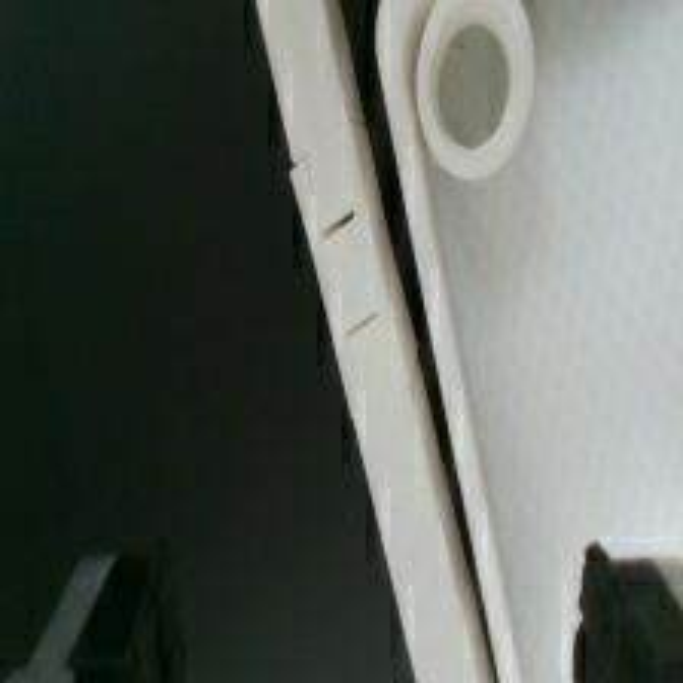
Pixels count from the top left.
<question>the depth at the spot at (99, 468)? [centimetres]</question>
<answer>22.4 centimetres</answer>
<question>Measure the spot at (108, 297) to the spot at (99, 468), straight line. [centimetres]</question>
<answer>4.6 centimetres</answer>
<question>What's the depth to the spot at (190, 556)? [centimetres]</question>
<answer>21.7 centimetres</answer>
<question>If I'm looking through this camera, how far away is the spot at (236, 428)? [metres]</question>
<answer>0.205 metres</answer>
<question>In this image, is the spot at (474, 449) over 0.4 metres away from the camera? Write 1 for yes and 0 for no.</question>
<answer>0</answer>
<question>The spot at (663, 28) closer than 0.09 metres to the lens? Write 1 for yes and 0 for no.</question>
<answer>0</answer>
